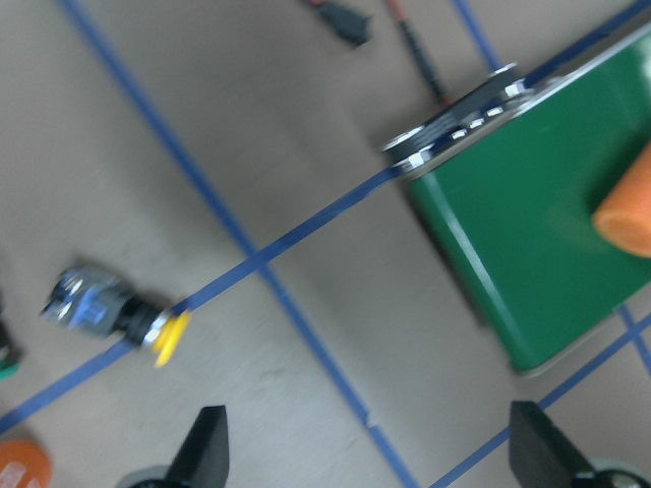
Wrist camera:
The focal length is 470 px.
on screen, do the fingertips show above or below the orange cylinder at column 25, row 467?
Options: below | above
above
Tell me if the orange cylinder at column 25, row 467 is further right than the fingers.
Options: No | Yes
No
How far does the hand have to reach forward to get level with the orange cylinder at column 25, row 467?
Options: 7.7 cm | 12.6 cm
12.6 cm
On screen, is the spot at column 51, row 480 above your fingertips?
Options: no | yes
no
